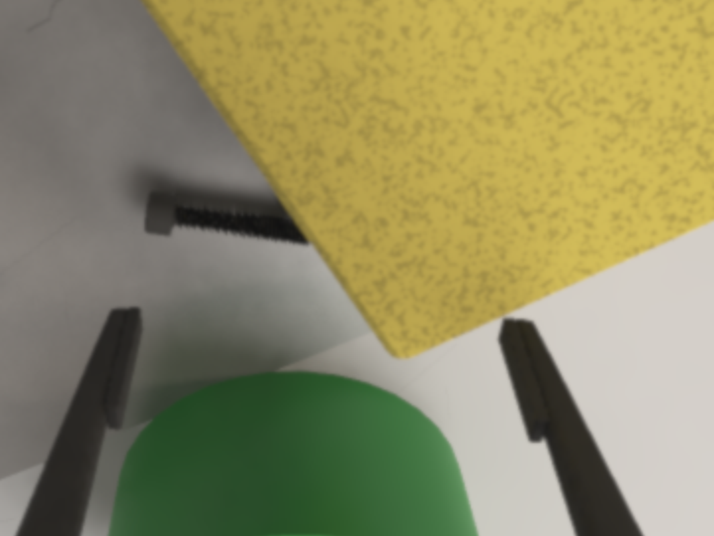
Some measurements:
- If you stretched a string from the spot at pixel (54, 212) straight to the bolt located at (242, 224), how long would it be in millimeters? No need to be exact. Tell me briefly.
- It's about 42 mm.
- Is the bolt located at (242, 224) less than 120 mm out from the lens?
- No
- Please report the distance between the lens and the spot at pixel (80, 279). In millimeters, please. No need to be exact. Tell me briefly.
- It's 180 mm away.
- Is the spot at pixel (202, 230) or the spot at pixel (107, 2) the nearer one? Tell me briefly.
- Should be the spot at pixel (107, 2).
